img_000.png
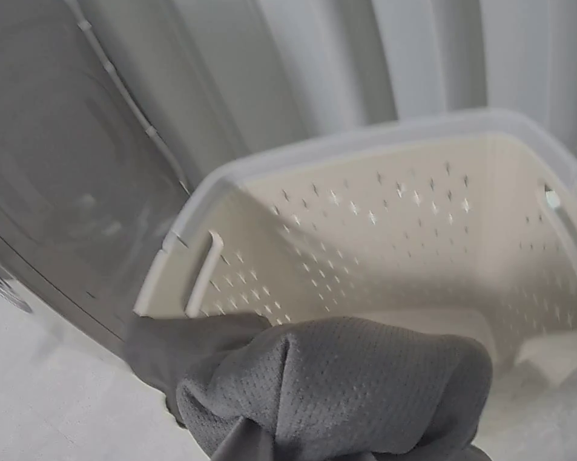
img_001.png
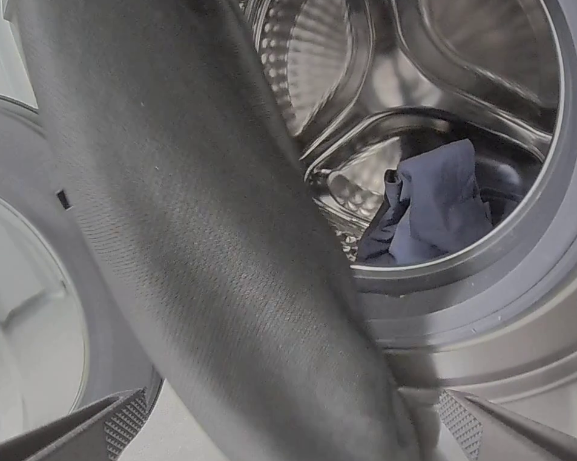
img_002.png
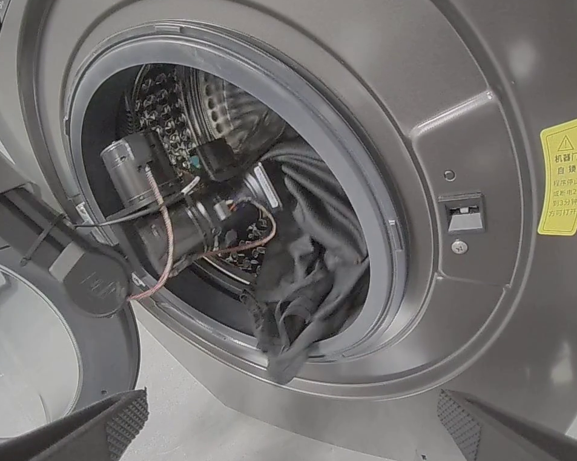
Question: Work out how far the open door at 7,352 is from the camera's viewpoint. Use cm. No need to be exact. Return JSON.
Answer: {"estimate_cm": 31}

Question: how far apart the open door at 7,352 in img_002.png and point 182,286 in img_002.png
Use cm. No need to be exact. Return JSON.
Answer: {"estimate_cm": 26}

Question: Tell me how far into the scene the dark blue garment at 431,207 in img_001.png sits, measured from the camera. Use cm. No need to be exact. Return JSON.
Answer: {"estimate_cm": 29}

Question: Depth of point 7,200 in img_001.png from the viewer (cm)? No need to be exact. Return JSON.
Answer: {"estimate_cm": 22}

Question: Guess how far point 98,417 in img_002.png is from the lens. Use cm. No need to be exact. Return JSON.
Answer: {"estimate_cm": 7}

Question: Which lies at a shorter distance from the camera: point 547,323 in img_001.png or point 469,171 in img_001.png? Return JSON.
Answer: {"estimate": "point 547,323 in img_001.png"}

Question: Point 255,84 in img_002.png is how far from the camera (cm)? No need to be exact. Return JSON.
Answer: {"estimate_cm": 15}

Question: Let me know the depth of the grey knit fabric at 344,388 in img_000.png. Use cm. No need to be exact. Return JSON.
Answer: {"estimate_cm": 7}

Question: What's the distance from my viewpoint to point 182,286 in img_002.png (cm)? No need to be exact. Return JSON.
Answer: {"estimate_cm": 38}

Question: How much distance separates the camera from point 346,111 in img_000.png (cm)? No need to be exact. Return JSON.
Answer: {"estimate_cm": 59}

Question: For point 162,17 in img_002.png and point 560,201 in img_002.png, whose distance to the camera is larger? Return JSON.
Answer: {"estimate": "point 162,17 in img_002.png"}

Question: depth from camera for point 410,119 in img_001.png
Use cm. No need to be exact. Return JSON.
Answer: {"estimate_cm": 40}

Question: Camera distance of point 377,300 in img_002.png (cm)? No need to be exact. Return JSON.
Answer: {"estimate_cm": 21}

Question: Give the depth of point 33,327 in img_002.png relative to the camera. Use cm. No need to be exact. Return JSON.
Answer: {"estimate_cm": 32}

